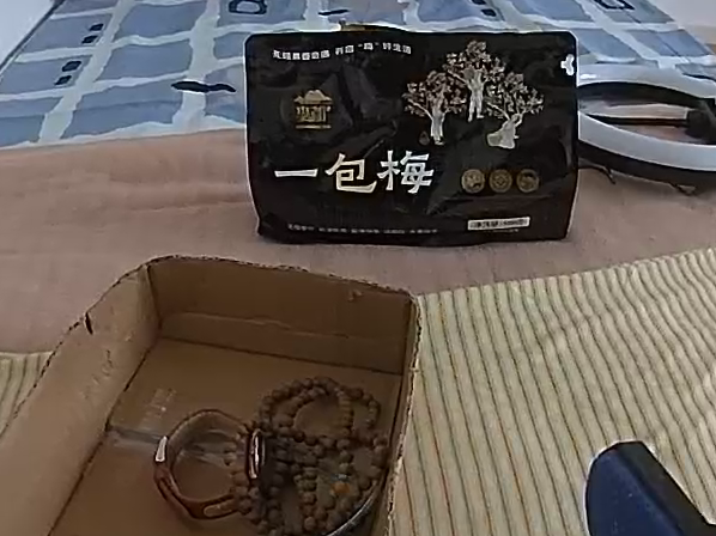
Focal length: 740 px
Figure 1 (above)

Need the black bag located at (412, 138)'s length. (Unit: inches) 9.3
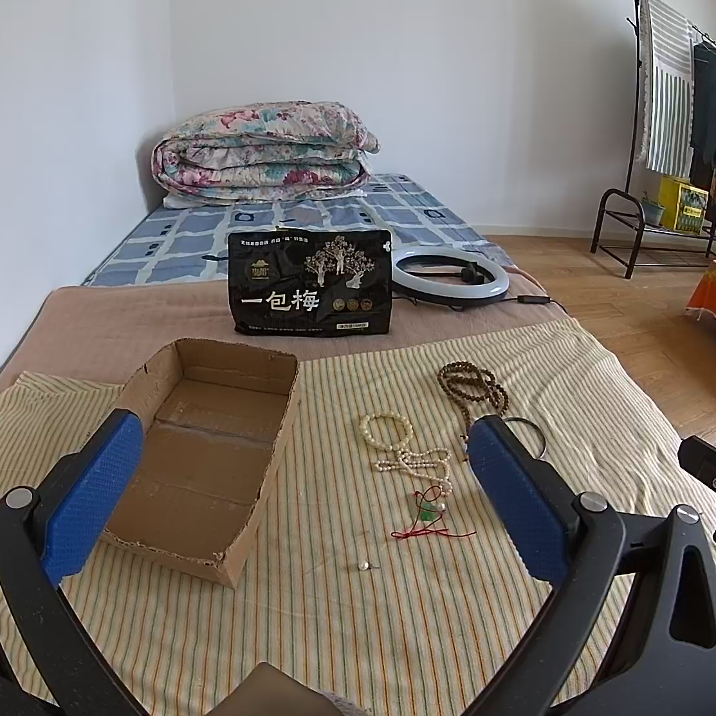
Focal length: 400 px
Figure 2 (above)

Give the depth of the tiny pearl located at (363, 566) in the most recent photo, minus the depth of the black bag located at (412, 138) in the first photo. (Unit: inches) -9.2
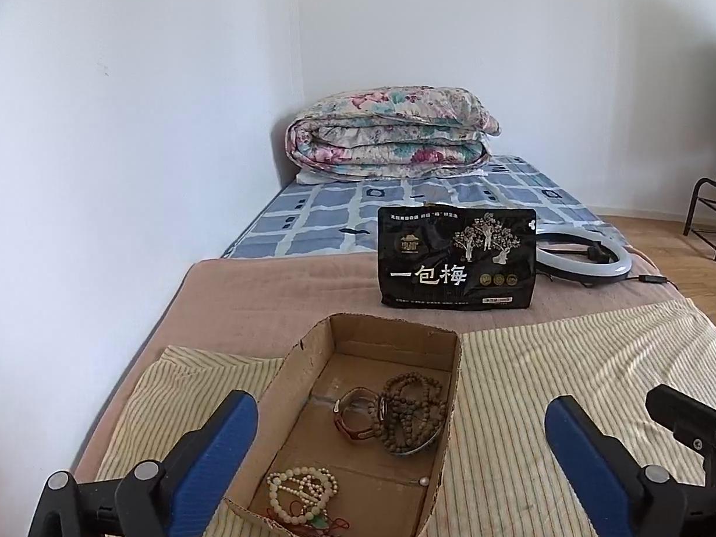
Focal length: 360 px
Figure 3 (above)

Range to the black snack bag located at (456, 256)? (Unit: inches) 20.5
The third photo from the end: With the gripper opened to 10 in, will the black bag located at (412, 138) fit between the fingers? yes
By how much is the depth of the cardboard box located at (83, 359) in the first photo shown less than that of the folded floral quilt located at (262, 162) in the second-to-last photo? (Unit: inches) 33.4
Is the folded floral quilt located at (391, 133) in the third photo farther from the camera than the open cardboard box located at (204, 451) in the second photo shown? yes
